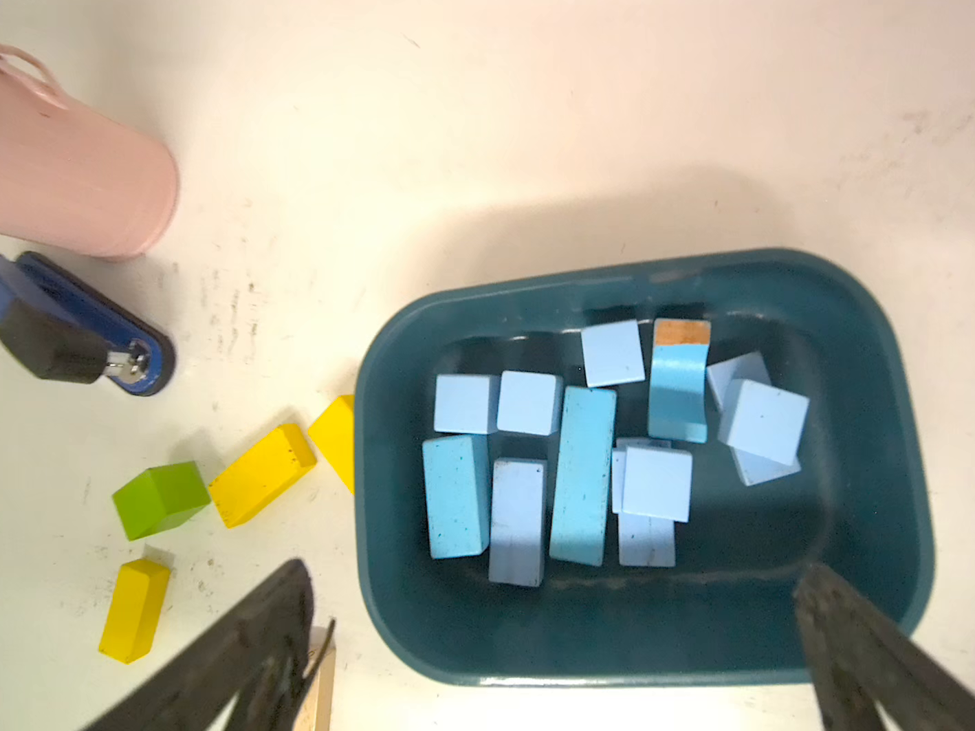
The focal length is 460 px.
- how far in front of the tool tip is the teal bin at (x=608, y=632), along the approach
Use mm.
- Depth-wise, along the approach, the teal bin at (x=608, y=632) lies in front of the fingers by 73 millimetres.
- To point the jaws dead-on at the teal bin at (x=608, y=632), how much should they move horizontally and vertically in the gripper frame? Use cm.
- The sideways and vertical offset from the gripper's axis to the teal bin at (x=608, y=632) is 2.4 centimetres to the right and 13.0 centimetres down.
